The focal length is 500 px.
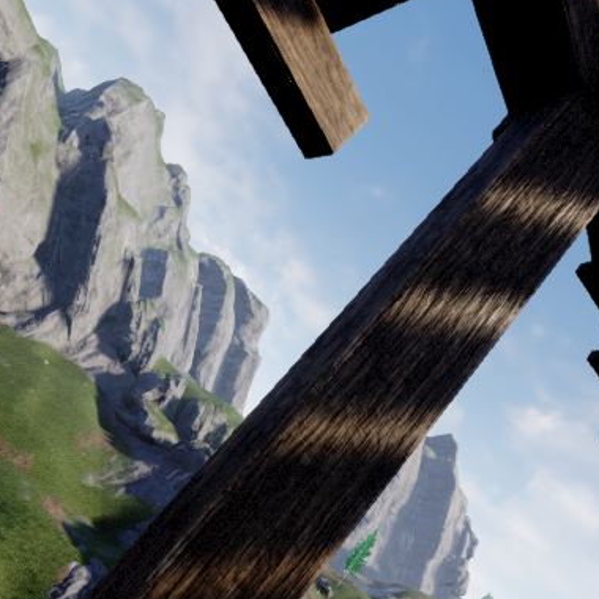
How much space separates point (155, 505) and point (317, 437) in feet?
210

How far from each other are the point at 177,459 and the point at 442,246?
72102mm

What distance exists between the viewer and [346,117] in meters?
2.90

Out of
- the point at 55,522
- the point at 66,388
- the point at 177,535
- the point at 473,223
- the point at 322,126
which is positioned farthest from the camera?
the point at 66,388

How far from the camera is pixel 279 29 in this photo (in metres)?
2.59

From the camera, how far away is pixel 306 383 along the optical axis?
1.36 m

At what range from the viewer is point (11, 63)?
77069 mm

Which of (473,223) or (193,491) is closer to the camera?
(193,491)

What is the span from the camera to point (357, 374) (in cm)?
136

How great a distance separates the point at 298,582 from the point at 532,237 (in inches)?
49.1

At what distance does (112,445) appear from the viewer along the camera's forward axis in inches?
2595

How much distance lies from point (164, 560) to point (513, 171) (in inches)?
58.7

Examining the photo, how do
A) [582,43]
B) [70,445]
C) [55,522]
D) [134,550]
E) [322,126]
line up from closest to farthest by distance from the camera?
[134,550], [582,43], [322,126], [55,522], [70,445]

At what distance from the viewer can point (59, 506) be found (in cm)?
4753

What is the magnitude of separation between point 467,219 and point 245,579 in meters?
1.17

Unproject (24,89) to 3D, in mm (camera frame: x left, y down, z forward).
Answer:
(41841, -31508, 76386)

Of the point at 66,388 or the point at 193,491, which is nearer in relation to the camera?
the point at 193,491

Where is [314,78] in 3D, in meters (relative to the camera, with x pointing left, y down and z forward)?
(-0.07, -1.14, 2.74)

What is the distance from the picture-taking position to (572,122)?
5.82 ft

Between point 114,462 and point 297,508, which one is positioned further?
point 114,462

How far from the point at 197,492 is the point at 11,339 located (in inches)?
3134

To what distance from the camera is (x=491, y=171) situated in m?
1.71

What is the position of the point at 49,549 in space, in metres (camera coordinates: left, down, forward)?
(21.51, 21.51, 40.34)
